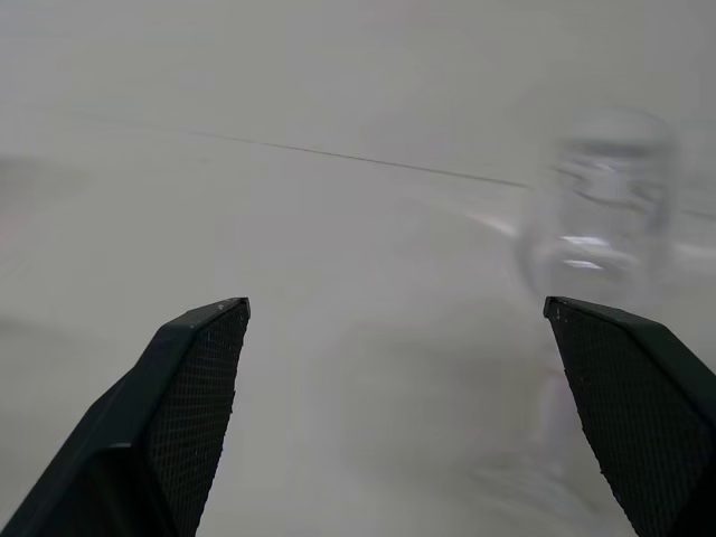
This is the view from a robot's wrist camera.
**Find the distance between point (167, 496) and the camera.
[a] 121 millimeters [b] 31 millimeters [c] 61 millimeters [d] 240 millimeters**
[c]

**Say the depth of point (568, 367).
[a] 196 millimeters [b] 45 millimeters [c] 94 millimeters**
[c]

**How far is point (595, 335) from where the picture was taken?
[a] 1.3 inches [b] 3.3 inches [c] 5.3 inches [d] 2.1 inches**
[b]

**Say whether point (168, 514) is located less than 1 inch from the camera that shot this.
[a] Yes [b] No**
[b]

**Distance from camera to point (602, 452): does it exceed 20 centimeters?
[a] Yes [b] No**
[b]

